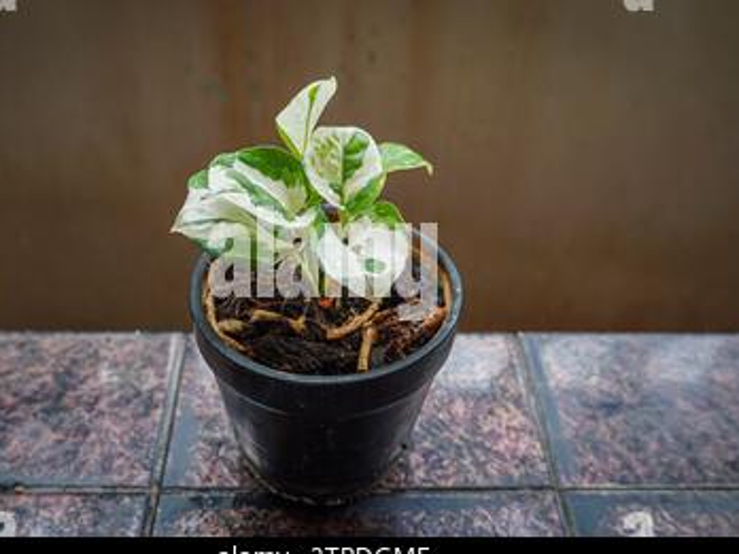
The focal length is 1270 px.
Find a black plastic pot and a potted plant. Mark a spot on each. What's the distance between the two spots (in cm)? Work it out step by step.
Black plastic pot: at (321, 408), depth ≈ 56.4 cm
Potted plant: at (317, 300), depth ≈ 59.9 cm
Difference in the image plane ≈ 4.8 cm
Depth difference = 59.9 - 56.4 = 3.5 cm
Straight-line distance = sqrt(difference in the image plane^2 + depth difference^2) = sqrt(4.8^2 + 3.5^2) = 5.9 cm
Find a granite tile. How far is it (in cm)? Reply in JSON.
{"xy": [359, 516], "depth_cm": 64.0}
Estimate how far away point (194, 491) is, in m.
0.65
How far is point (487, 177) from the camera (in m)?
0.96
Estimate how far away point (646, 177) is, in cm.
95.7
